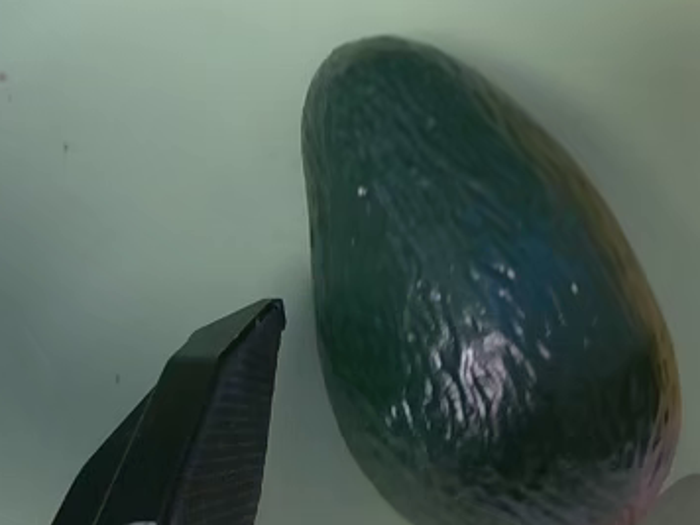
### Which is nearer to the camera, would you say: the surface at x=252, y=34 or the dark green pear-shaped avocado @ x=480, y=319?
the dark green pear-shaped avocado @ x=480, y=319

